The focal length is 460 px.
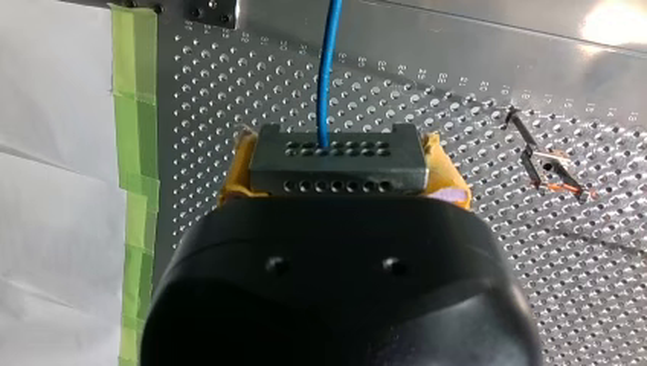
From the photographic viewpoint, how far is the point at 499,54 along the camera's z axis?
1.398 feet

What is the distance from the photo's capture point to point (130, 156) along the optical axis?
54.7cm

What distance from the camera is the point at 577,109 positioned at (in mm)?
435

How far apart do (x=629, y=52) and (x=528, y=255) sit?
0.739 ft

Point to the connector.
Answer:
(339, 160)

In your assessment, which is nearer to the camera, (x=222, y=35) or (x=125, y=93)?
(x=222, y=35)

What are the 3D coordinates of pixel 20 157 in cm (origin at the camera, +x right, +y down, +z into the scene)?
(-38.3, -3.8, 58.1)

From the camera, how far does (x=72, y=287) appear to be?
26.36 inches

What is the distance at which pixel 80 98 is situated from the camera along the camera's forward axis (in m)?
0.53

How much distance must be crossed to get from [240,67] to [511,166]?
0.30 meters

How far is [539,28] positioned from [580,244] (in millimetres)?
236

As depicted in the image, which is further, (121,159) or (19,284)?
(19,284)

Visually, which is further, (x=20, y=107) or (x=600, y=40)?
(x=20, y=107)

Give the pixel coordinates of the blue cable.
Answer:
(328, 69)

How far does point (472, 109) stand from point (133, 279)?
49.2 cm

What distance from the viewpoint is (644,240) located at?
0.48m

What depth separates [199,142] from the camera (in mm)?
522

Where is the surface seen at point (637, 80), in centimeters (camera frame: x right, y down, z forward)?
(28.5, -9.8, 41.5)

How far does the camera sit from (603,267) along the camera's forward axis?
0.50 m
